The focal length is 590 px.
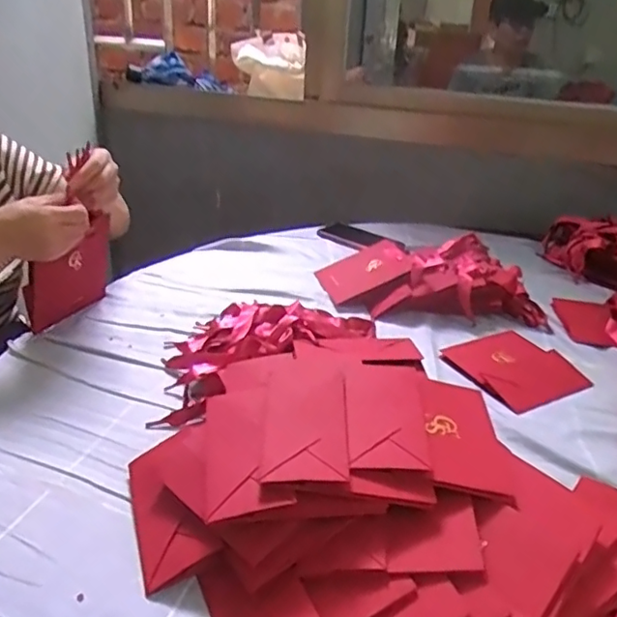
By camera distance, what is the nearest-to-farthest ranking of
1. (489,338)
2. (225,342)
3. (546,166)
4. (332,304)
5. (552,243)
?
(225,342) < (489,338) < (332,304) < (552,243) < (546,166)

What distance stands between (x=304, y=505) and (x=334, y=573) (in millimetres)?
54

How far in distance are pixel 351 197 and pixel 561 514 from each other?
1.13 meters

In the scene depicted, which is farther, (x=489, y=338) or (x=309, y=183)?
(x=309, y=183)

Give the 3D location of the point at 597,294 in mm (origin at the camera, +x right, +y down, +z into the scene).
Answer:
(510, -25, 1047)

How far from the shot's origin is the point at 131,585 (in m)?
0.46

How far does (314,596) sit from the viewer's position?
0.43 m

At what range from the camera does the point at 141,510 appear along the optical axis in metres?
0.52

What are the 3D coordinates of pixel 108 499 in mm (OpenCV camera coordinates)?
(-181, 173, 536)

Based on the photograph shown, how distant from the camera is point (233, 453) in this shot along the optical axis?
48.8 cm

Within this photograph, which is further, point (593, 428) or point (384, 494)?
point (593, 428)

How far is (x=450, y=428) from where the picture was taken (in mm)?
536

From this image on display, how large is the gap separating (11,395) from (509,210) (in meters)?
1.12

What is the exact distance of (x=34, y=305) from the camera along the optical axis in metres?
0.80

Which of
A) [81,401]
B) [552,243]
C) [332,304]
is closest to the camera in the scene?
[81,401]

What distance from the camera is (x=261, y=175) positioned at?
1500 millimetres

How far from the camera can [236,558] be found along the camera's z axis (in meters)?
0.45

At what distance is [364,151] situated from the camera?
4.786 ft

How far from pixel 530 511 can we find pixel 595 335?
0.47m

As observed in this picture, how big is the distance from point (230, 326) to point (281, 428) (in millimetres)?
262

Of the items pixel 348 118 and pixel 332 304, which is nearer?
pixel 332 304

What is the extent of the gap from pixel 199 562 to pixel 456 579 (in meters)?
0.20

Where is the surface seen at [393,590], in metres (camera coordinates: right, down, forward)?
(0.061, 0.204, 0.428)
